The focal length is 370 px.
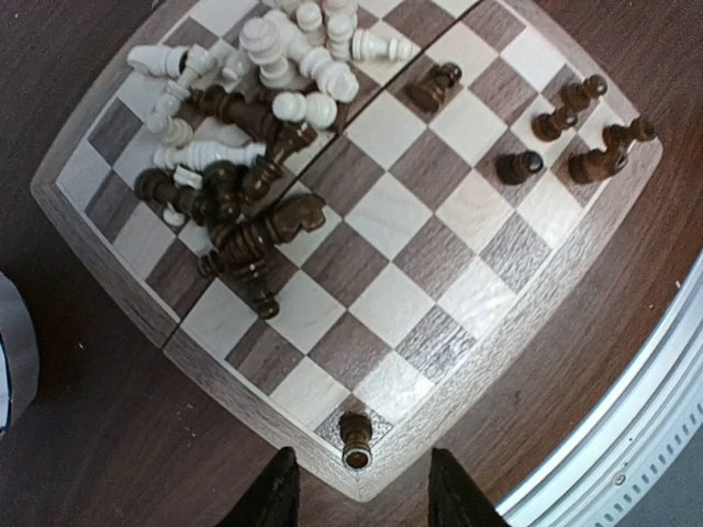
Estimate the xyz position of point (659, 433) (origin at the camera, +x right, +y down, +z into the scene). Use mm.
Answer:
(237, 126, 210)

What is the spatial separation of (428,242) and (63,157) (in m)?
0.218

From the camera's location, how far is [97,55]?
0.182 m

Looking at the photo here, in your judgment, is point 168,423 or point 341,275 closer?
point 341,275

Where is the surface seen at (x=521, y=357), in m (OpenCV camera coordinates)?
(0.095, 0.050, 0.205)

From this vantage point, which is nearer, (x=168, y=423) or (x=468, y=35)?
(x=468, y=35)

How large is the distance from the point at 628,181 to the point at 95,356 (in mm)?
352

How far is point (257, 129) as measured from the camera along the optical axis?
14.5cm

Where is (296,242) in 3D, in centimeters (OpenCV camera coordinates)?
(-3.1, -1.5, 17.1)

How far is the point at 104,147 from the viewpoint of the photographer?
0.165 m

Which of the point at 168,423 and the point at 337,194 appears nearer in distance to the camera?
the point at 337,194

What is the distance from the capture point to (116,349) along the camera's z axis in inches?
7.86

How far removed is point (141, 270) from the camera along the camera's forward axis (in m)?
0.170

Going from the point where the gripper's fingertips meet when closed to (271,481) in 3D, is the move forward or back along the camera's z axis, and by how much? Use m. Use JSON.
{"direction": "back", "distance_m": 0.020}

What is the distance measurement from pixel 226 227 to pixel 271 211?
0.070 ft

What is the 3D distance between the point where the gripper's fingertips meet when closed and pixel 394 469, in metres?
0.106

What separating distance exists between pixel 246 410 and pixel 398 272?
0.105m

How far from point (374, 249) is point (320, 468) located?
12.1cm

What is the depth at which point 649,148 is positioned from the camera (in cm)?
17.0

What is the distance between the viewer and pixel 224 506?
0.211 m

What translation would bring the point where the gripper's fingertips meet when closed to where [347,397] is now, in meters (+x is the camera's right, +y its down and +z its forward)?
(-0.008, 0.009, 0.086)

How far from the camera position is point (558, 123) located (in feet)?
0.486

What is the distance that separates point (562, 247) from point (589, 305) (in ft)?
0.190

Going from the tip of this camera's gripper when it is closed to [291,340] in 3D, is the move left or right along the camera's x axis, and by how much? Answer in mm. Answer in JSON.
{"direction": "left", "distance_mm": 35}

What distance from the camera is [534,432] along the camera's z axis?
0.688 ft
